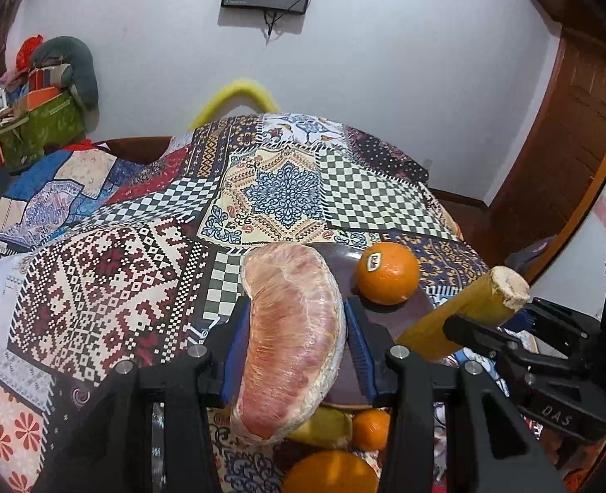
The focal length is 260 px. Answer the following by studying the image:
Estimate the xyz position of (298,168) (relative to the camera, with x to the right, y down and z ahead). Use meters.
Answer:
(-0.007, -0.131, 0.414)

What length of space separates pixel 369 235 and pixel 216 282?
221 millimetres

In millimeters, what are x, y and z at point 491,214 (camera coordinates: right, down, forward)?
(1671, -269, 1790)

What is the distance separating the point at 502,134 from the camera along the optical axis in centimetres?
139.3

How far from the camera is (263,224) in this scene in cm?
32.8

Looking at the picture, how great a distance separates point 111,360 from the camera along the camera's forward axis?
14.2 cm

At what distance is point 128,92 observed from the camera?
95.0 centimetres

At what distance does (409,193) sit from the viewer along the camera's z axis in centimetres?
51.0

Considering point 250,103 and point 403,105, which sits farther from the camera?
point 403,105

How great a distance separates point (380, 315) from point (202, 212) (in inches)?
9.45

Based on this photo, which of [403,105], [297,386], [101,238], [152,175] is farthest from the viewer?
[403,105]

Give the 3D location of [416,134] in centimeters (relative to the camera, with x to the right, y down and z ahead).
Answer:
(73.3, -71.3, 140.5)

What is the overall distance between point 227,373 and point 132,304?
163 mm

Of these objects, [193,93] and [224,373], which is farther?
[193,93]

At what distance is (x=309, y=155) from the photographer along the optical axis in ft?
1.490

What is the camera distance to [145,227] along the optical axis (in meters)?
0.245

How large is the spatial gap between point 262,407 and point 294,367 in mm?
23

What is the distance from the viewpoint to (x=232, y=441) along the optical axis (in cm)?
13.7

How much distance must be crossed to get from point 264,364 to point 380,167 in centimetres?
51.8

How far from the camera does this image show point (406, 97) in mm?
1213

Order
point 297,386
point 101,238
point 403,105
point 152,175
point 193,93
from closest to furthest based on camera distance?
point 297,386 < point 101,238 < point 152,175 < point 193,93 < point 403,105

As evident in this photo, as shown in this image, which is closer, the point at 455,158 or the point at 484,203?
the point at 455,158

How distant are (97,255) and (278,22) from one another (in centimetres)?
126.8
